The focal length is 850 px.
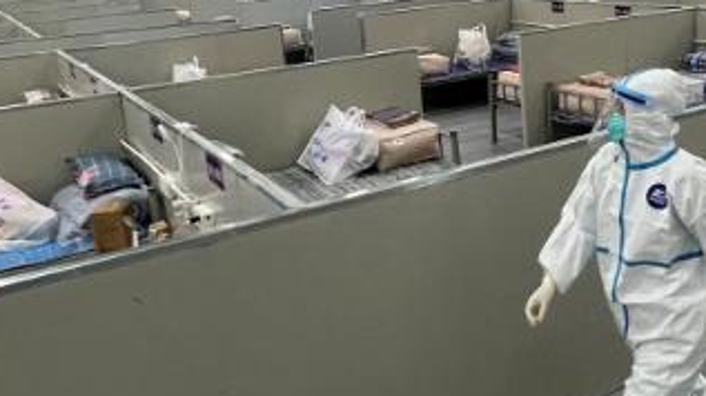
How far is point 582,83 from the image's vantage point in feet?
19.6

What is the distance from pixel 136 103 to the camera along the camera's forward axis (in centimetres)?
444

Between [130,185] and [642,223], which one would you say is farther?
[130,185]

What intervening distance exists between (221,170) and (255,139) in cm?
214

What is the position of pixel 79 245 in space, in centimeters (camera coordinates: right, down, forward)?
(-118, 20, 406)

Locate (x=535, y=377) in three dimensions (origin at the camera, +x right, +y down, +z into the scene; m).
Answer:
(0.65, 0.63, 2.95)

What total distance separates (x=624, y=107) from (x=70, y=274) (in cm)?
143

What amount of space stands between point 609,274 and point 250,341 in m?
1.00

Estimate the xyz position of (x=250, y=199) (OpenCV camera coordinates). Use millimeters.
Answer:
(-309, -1, 2801)

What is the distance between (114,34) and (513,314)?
18.0ft

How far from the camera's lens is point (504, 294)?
2.82 meters

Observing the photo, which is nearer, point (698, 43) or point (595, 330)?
point (595, 330)

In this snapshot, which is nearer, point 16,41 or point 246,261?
point 246,261

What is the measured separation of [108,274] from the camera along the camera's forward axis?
7.27 feet

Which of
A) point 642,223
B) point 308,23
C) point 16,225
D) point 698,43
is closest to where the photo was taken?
point 642,223

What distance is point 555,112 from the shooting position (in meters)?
6.02

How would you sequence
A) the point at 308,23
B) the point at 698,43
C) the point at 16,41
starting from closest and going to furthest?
the point at 698,43
the point at 16,41
the point at 308,23

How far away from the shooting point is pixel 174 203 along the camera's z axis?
3829 millimetres

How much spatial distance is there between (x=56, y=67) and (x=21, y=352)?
14.9 feet

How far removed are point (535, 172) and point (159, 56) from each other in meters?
4.17

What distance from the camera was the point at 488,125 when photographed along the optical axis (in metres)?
7.75

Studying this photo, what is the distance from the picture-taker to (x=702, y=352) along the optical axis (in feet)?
7.27

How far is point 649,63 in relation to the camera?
627 cm
